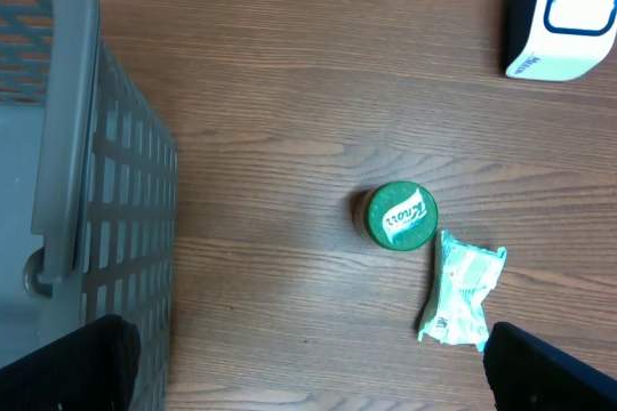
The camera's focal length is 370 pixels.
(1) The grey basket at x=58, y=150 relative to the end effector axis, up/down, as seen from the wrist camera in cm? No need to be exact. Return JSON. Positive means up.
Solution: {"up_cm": 3}
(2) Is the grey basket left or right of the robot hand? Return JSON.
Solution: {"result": "left"}
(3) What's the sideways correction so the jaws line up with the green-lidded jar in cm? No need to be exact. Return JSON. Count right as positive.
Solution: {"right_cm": 8}
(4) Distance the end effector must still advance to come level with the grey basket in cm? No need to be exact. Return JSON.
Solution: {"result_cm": 7}
